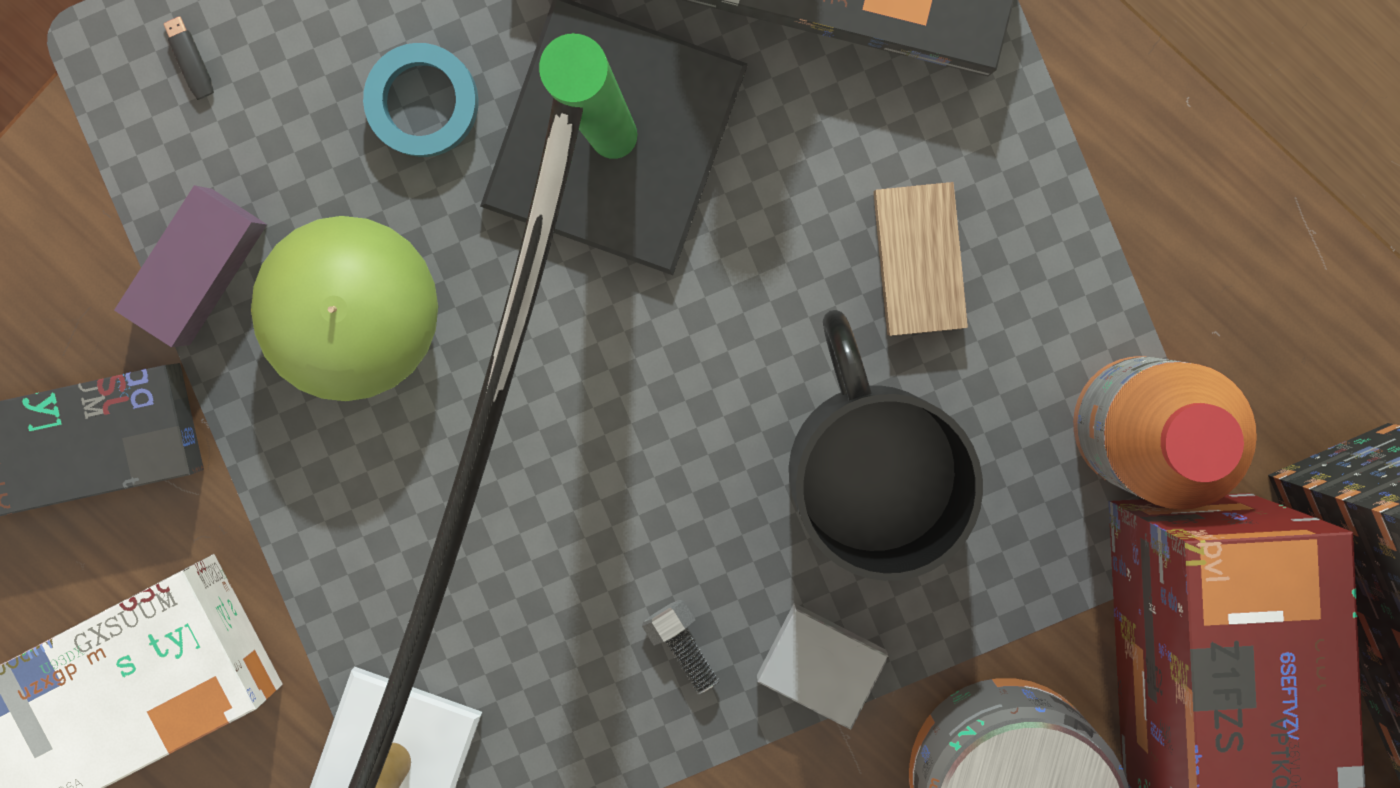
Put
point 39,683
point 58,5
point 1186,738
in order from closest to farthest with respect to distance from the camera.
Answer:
1. point 1186,738
2. point 39,683
3. point 58,5

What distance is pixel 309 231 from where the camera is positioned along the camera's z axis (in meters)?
1.198

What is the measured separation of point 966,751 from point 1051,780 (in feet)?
0.119

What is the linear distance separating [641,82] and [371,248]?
14.2cm

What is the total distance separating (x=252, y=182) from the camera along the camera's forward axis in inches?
49.28

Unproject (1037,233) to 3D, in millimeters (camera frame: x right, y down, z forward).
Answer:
(149, -71, 1252)

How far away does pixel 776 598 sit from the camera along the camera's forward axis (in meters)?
1.258

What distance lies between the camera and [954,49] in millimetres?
1211

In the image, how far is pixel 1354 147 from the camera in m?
2.162

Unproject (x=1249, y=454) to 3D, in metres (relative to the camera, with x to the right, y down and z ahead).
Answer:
(0.220, 0.024, 1.136)

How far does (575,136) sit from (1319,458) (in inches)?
18.31

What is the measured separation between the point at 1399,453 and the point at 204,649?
0.499 meters

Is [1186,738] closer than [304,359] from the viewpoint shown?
Yes

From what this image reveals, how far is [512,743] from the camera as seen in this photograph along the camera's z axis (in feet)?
4.136

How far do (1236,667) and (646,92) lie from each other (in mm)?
368

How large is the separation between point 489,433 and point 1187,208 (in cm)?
36.8

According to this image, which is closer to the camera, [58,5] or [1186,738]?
[1186,738]

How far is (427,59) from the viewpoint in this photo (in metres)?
1.230

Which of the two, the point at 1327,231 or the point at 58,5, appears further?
the point at 58,5

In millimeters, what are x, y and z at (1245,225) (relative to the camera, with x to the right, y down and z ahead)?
(240, -74, 1252)

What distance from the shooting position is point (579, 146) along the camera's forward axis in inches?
48.65

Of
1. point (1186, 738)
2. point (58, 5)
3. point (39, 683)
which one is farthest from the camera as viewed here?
point (58, 5)

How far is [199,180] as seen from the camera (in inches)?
49.28
